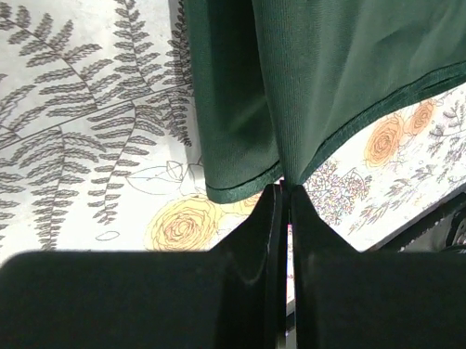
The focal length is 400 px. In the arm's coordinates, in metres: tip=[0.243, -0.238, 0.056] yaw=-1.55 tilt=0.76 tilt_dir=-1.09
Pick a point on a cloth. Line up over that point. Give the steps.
Cloth: at (344, 29)
Spot straight below the gripper: (231, 144)
Error right in the image ≈ 0.060 m
Error up in the image ≈ 0.041 m
Image right, in the arm's axes = (cos(yaw), sin(yaw)) = (cos(-1.55), sin(-1.55)) = (0.021, -1.000)
Image up, in the arm's axes = (-sin(yaw), cos(yaw)) = (1.000, 0.021)
Move = error right * image right + error up * image up = 0.060 * (0.021, -1.000) + 0.041 * (1.000, 0.021) = (0.042, -0.059) m
New position = tip + move = (0.243, -0.238) + (0.042, -0.059) = (0.285, -0.297) m
Length of the move = sqrt(0.042^2 + (-0.059)^2) = 0.072 m
Lined up before the move (within 0.02 m)? 0.072 >= 0.02, so no
